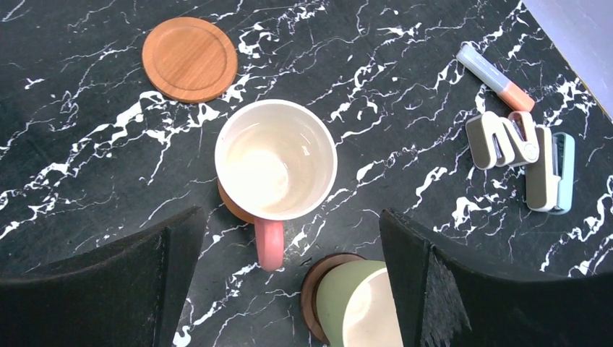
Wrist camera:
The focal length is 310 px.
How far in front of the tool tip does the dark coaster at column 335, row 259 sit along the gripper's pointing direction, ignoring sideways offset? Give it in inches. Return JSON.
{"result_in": 2}
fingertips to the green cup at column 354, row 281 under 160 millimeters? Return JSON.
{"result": true}
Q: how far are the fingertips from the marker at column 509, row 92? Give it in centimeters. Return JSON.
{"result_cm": 38}
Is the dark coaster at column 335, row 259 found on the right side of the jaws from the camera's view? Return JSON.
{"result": true}
